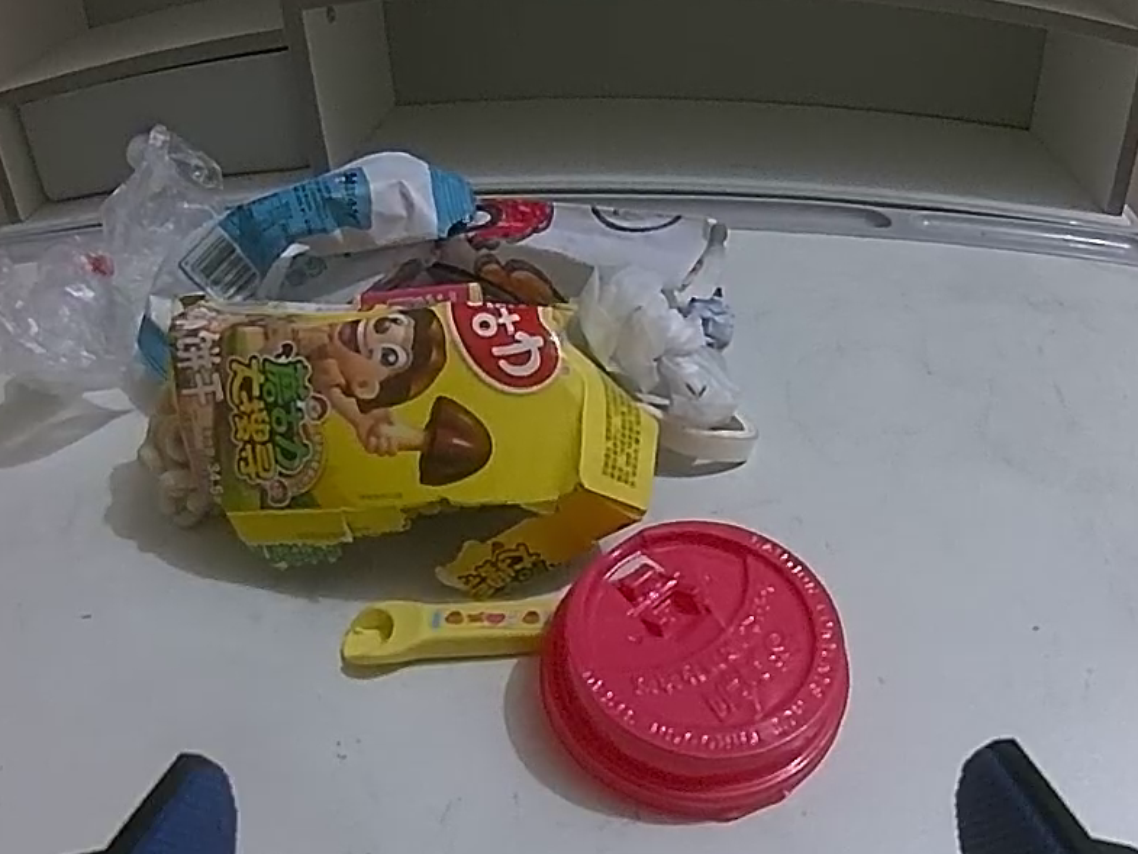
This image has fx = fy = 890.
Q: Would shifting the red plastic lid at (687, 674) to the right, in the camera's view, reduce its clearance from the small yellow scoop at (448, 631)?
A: no
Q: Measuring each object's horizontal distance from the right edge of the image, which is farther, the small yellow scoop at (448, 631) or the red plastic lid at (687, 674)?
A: the small yellow scoop
